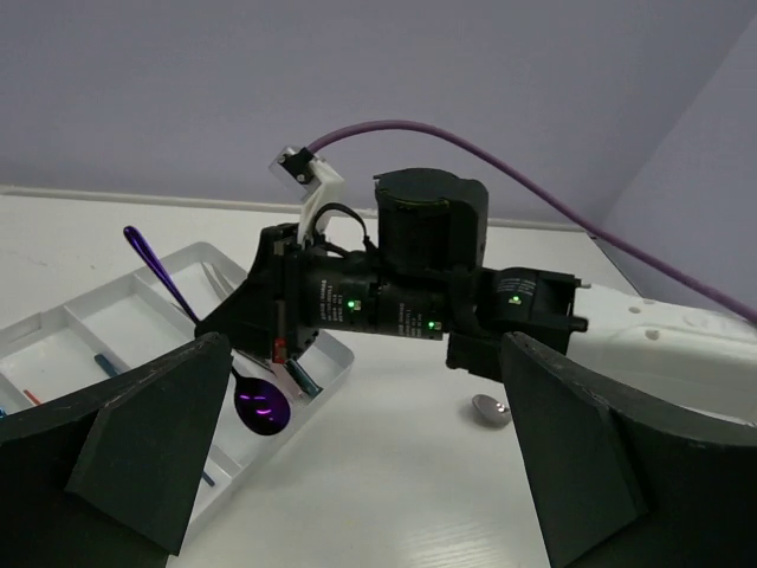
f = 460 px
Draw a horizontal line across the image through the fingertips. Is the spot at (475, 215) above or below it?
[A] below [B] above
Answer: B
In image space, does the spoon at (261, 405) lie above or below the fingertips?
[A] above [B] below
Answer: B
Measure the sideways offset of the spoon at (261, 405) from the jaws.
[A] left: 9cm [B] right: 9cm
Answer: A
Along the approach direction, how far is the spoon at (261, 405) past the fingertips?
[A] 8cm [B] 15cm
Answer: A
